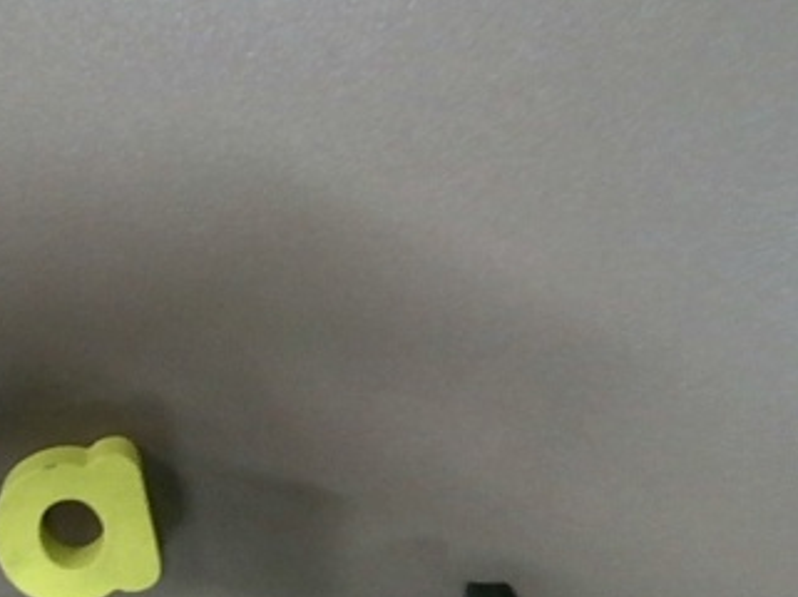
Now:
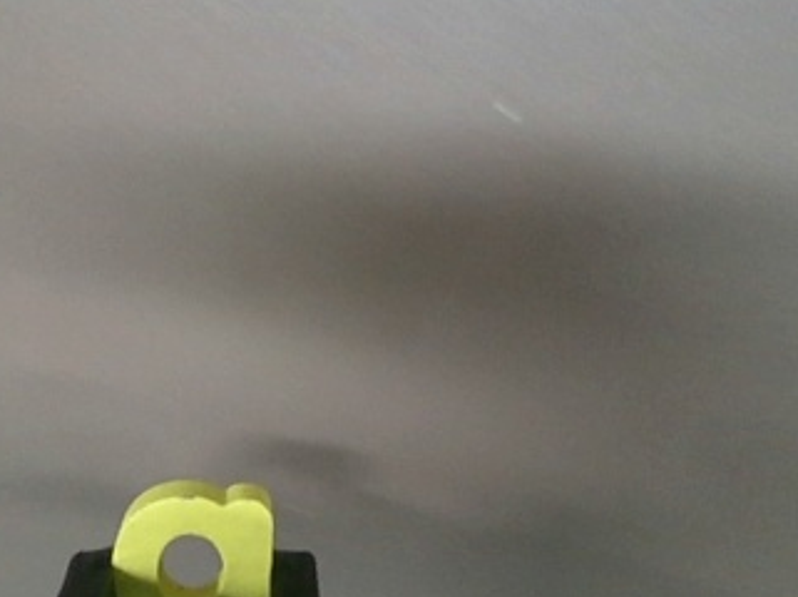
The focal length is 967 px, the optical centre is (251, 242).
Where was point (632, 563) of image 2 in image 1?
[168, 402]
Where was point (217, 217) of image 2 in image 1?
out of view
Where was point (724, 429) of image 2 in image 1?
[300, 252]
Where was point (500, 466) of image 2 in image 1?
[37, 254]
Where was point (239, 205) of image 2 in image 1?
out of view
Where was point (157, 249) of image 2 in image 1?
out of view
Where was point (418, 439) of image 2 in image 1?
out of view
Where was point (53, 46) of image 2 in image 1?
out of view
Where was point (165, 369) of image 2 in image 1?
out of view
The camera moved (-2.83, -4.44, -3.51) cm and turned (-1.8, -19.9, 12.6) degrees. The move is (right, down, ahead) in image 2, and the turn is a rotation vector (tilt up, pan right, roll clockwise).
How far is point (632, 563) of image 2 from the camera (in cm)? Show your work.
Match in image 1: (168, 402)
Lens distortion: small
With the camera's turn undone = (168, 402) rotated by (1.8, 19.9, -12.6) degrees = (542, 353)
Shift in y = 353 − 563 = -210 px
Pixels from centre = 353 − 242 = 111 px
Depth = (focal length × move down − pixels from centre × move ahead) ÷ shift = (967 × (-4.44) − 111 × (-3.51)) ÷ (-210) = (-4293.48 − (-389.61)) ÷ (-210) = -3903.87 ÷ (-210) = 18.6 cm
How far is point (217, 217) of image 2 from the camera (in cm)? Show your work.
Match in image 1: out of view, so can't triangulate
Depth ≈ 18.6 cm
